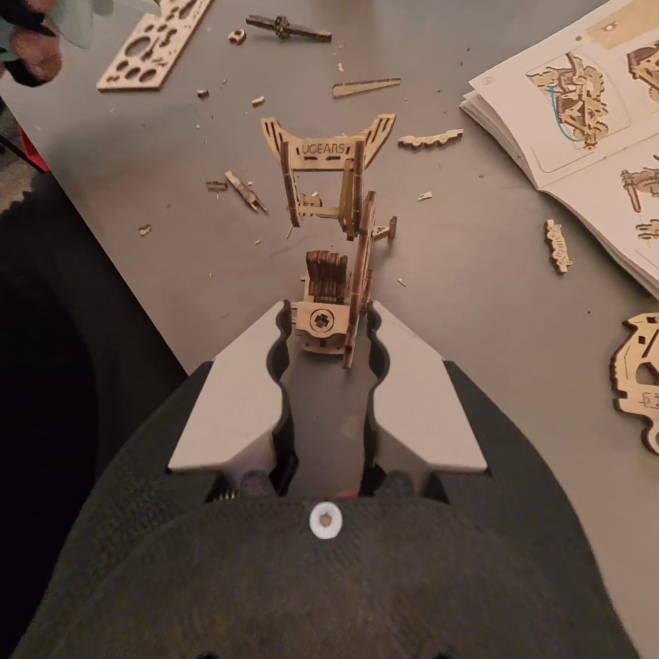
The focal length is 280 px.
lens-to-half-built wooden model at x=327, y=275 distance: 14.2 centimeters.
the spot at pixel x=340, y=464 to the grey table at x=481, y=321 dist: 10.6 centimeters.
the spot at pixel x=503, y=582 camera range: 4.3 centimeters.
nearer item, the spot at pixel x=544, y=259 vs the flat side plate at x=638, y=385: The flat side plate at x=638, y=385.
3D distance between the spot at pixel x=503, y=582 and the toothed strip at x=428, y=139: 22.5 centimeters.
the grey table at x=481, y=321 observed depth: 14.8 centimeters.
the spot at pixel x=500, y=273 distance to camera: 15.4 centimeters.
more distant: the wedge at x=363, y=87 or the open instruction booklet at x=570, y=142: The wedge.
